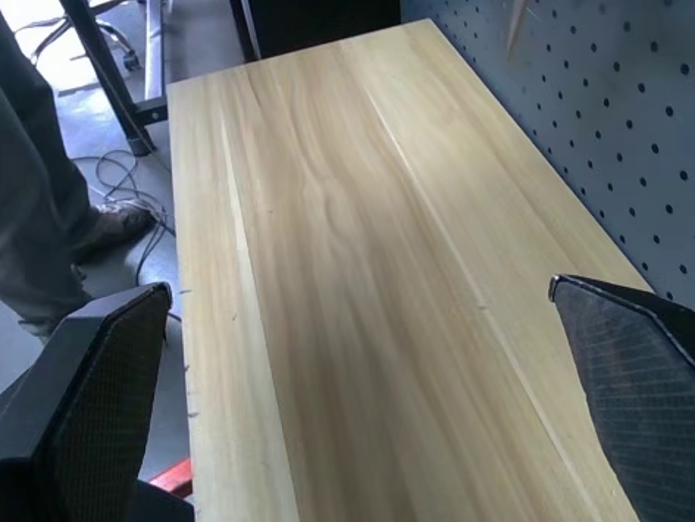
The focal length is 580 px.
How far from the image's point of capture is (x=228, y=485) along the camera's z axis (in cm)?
29.5

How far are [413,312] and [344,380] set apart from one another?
2.43 inches

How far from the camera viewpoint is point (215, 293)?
391mm

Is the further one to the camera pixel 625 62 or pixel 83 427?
pixel 625 62

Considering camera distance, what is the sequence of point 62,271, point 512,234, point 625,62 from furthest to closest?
point 62,271 → point 512,234 → point 625,62

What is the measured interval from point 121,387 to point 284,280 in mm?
314

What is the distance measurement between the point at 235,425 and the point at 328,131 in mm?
279

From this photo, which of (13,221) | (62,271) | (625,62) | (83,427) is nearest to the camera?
(83,427)

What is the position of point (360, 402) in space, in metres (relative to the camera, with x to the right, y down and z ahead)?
(0.007, 0.077, 0.320)

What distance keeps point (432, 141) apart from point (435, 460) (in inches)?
10.33

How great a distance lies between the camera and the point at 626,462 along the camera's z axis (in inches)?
3.35

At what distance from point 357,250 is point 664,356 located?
326 mm

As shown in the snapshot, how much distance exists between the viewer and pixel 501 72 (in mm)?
475

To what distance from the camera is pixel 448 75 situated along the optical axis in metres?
0.529

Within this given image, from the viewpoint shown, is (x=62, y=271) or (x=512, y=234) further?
(x=62, y=271)

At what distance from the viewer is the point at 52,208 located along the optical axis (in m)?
0.894

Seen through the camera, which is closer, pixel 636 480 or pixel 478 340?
pixel 636 480

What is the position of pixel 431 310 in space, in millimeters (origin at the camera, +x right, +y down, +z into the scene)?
(50, 30, 357)

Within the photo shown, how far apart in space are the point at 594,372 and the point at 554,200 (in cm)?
32.9

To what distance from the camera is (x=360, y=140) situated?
48.7 centimetres

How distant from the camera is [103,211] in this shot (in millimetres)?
1323

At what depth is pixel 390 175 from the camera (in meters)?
0.448

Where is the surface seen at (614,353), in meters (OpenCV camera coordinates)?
(0.039, 0.013, 0.087)
